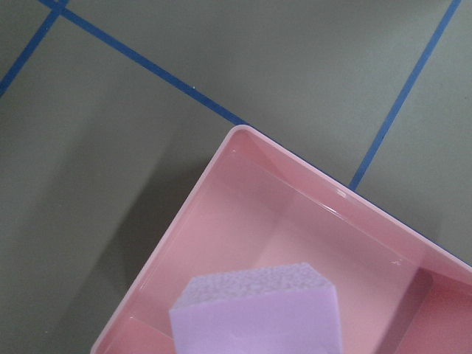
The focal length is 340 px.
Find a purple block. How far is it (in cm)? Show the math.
Position in the image: (276, 310)
Edges: (171, 308), (337, 308)
Size in pixels = 337 - 171 = 166 px
Actual size ≈ 5.8 cm
Distance from the camera = focal length * actual size / size in pixels = 340 * 5.8 / 166 = 11.9 cm
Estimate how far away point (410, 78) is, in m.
0.39
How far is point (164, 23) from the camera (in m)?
0.37
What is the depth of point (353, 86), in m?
0.38
